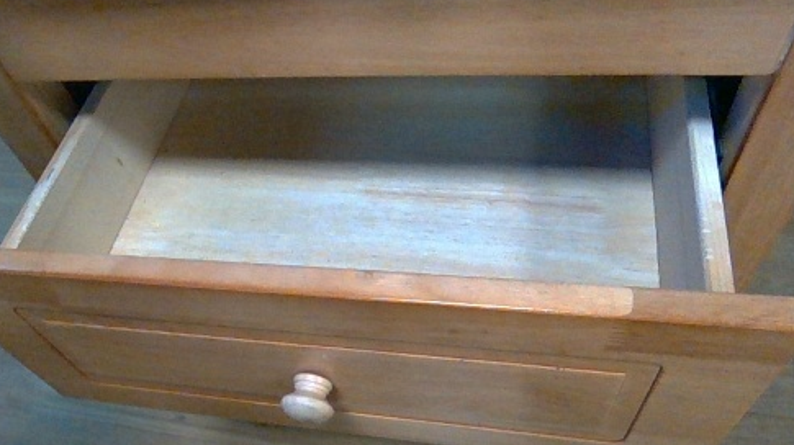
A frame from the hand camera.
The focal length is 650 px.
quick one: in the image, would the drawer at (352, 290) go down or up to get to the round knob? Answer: down
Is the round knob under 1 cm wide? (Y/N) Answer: N
